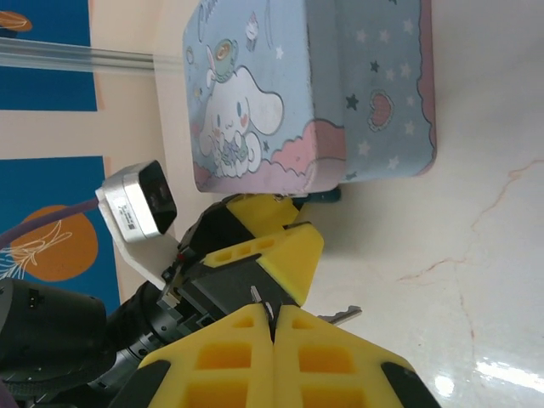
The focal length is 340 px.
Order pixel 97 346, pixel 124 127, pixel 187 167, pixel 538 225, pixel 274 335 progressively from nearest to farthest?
pixel 274 335, pixel 538 225, pixel 97 346, pixel 187 167, pixel 124 127

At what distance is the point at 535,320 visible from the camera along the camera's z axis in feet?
0.427

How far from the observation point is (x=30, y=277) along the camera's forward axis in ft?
2.218

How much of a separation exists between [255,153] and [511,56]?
0.113m

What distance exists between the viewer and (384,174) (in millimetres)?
148

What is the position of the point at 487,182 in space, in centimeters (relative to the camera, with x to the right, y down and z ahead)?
(9.2, -0.9, 14.1)

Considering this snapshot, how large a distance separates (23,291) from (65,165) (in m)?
0.644

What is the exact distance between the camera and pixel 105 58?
78.5cm

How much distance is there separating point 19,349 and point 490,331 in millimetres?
237

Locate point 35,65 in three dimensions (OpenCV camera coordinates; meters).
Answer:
(-0.519, -0.307, 0.730)

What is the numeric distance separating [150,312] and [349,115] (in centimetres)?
17.8

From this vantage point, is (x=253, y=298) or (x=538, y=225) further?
(x=253, y=298)

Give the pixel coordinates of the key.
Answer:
(340, 315)

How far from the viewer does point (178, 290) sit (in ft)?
0.568

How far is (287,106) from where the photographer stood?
0.136 metres

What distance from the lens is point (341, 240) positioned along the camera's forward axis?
233 millimetres

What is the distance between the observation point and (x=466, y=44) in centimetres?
14.3

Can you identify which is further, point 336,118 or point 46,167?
point 46,167
